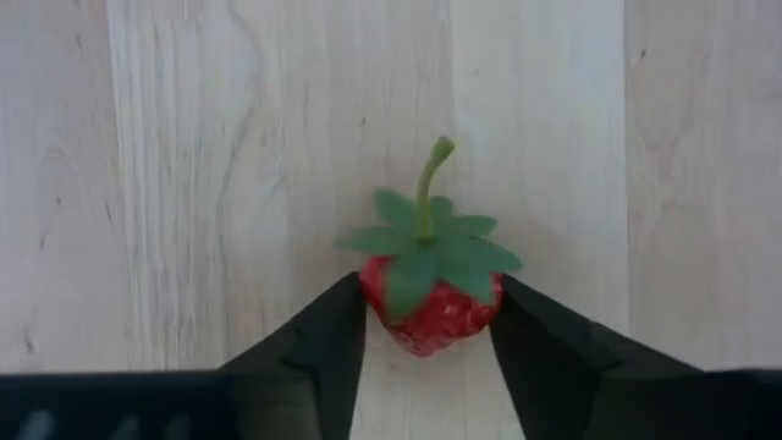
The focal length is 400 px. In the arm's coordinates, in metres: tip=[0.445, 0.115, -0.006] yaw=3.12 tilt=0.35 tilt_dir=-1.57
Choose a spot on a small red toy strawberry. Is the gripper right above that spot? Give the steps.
Small red toy strawberry: at (430, 300)
Spot straight below the gripper: (430, 292)
Gap right in the image: about -0.002 m
Gap up in the image: about 0.002 m
Image right, in the arm's axes = (cos(yaw), sin(yaw)) = (cos(3.12), sin(3.12)) = (-1.000, 0.022)
Image up, in the arm's axes = (-sin(yaw), cos(yaw)) = (-0.022, -1.000)
Move = gap right * image right + gap up * image up = -0.002 * (-1.000, 0.022) + 0.002 * (-0.022, -1.000) = (0.002, -0.002) m
Goal = tip + move = (0.445, 0.115) + (0.002, -0.002) = (0.447, 0.113) m
Length of the move = sqrt(0.002^2 + (-0.002)^2) = 0.003 m
Lined up (within 0.02 m)? 0.003 < 0.02, so yes
